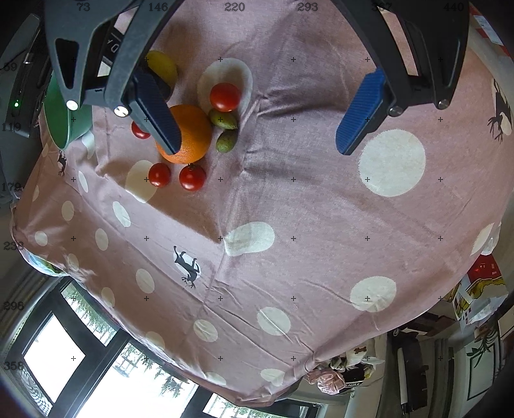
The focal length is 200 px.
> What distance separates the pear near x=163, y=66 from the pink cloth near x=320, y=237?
24.4 cm.
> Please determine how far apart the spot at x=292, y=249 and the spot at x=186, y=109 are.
20.0 cm.
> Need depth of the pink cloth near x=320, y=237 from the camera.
21.8 cm.
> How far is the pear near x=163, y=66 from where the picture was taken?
13.2 cm.
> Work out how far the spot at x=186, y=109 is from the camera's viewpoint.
16.1 cm.
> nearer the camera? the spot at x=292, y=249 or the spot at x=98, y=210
The spot at x=292, y=249.
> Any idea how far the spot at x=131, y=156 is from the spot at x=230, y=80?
20.0 cm.
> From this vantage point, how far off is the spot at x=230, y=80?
15.5 cm.
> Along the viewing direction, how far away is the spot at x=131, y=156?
25.4 cm.
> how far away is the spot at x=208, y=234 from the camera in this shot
24.5 cm.
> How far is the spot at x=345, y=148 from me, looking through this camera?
9.7 cm.
